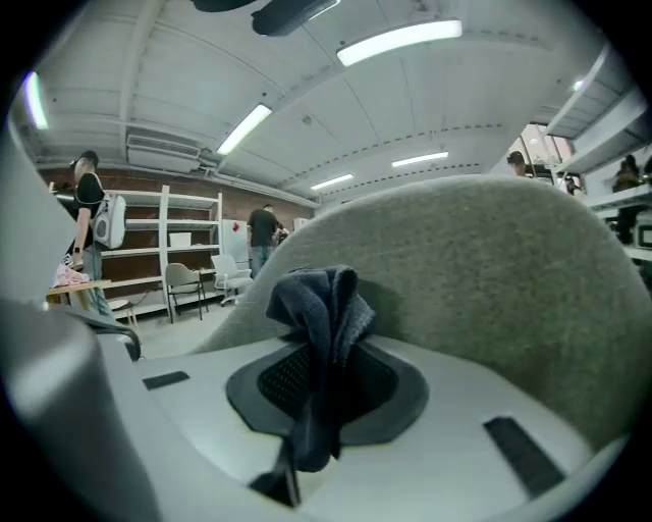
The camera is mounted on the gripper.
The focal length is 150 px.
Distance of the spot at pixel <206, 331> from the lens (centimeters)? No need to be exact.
134 centimetres.
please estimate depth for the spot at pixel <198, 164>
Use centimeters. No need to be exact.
210 centimetres.
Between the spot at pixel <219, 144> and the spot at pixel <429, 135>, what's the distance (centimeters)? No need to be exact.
402 centimetres.
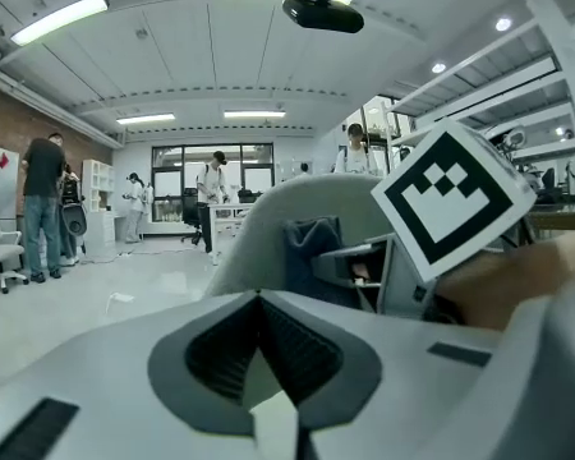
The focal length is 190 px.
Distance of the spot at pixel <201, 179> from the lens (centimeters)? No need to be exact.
272 centimetres.
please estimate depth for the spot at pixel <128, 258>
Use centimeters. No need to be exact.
245 centimetres.
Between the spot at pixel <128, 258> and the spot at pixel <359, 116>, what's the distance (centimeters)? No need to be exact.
744 centimetres.
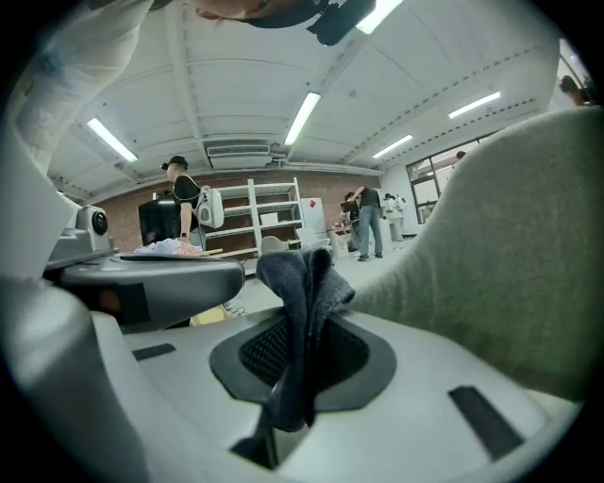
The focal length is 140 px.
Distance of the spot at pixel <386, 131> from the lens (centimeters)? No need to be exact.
297 centimetres.
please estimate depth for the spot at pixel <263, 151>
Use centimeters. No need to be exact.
299 centimetres.
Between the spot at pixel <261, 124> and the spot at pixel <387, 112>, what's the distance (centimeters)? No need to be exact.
279 centimetres.
